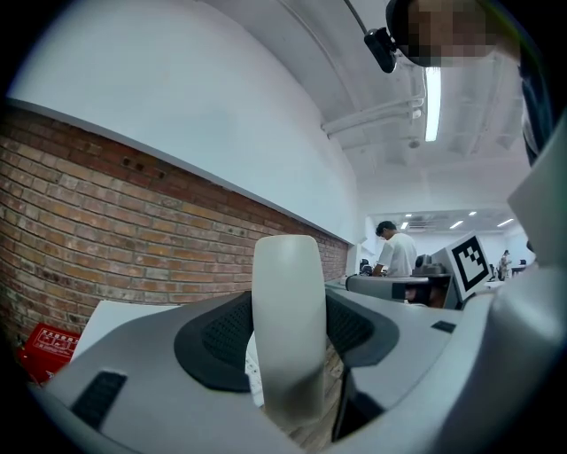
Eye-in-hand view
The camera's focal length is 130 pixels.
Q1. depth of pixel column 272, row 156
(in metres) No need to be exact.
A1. 0.86

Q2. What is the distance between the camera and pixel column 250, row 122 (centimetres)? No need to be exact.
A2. 71

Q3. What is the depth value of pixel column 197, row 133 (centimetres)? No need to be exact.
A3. 49

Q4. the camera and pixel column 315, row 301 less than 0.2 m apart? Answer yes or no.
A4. yes

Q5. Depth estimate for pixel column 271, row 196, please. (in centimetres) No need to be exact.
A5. 85

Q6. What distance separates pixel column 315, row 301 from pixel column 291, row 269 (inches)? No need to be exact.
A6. 1

